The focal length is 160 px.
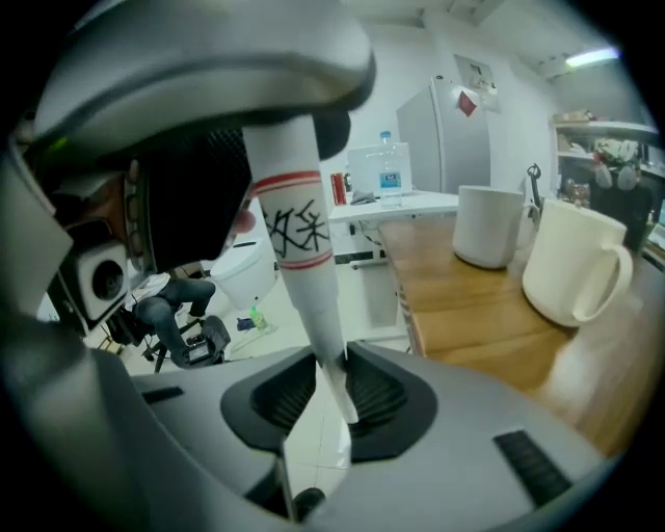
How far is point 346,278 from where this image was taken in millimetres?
1632

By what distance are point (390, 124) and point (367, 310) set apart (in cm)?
171.6

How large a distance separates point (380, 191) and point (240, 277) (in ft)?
4.250

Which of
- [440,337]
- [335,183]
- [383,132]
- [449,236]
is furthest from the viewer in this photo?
[335,183]

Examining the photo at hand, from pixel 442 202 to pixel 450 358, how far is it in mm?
592

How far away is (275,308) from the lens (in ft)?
4.515

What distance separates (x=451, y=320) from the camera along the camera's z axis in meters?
0.101

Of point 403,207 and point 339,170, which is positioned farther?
point 339,170

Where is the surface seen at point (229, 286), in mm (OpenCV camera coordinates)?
(-887, 198, 1190)

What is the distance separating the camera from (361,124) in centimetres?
117.9

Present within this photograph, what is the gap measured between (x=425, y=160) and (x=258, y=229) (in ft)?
6.018

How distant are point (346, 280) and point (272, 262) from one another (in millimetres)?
907

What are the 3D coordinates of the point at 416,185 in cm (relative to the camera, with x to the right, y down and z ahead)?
(70.6, -65.8, 114.9)

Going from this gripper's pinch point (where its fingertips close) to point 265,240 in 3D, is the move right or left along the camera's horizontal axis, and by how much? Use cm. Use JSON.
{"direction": "left", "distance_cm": 75.4}

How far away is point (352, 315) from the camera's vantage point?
1160mm

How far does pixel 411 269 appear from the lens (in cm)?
17.9

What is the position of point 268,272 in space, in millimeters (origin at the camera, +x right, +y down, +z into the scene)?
(-700, 105, 1635)

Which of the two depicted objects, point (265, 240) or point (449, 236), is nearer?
point (449, 236)

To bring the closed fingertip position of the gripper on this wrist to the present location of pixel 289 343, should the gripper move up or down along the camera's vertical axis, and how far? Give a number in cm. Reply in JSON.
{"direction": "down", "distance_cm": 51.5}

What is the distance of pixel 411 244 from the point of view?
0.803 feet

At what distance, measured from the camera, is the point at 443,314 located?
109 millimetres

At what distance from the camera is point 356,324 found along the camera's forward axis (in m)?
1.066

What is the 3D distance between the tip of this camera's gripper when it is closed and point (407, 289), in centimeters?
9.7

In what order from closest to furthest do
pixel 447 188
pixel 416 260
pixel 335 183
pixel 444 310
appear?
pixel 444 310 → pixel 416 260 → pixel 335 183 → pixel 447 188

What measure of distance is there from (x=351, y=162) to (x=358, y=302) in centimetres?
102.4

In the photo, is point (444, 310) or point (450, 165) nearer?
point (444, 310)

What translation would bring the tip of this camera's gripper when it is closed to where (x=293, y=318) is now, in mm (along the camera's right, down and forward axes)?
(-315, 404, 1122)
